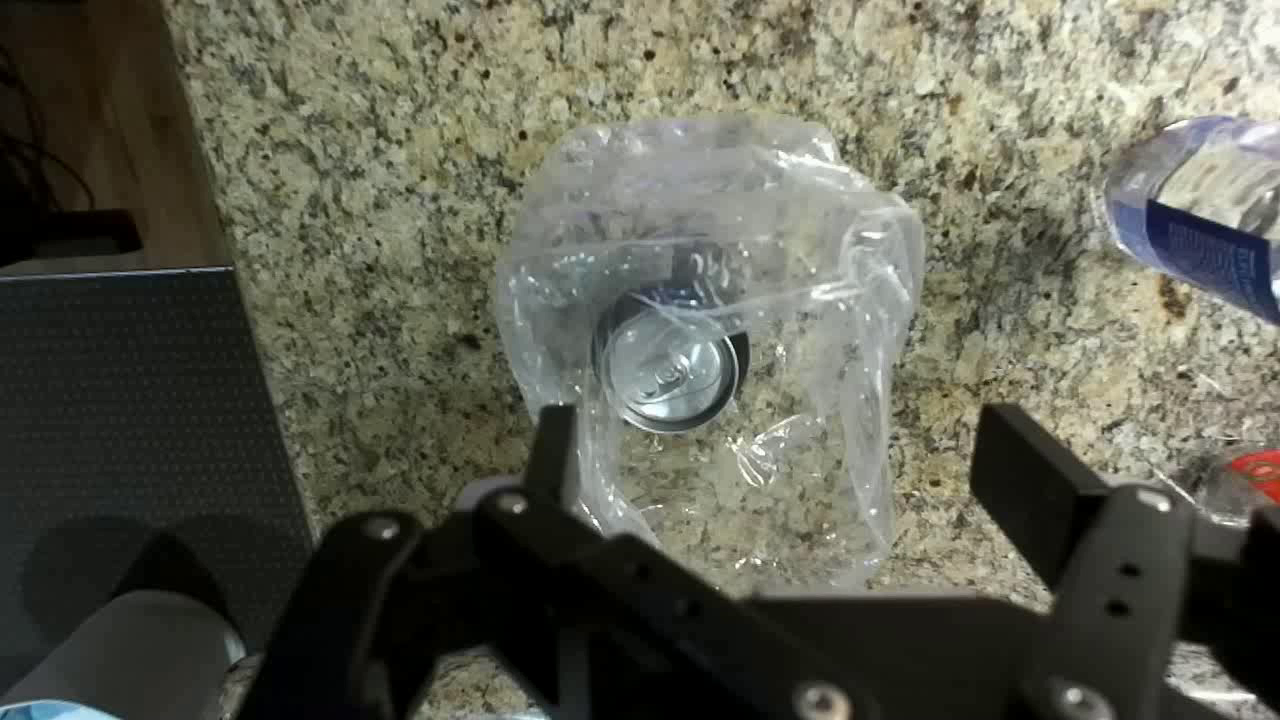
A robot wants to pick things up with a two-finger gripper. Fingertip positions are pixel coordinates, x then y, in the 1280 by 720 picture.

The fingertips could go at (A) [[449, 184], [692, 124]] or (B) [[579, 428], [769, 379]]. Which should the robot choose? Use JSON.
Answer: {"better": "B", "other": "misses"}

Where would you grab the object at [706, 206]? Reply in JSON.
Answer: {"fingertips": [[779, 357], [939, 350]]}

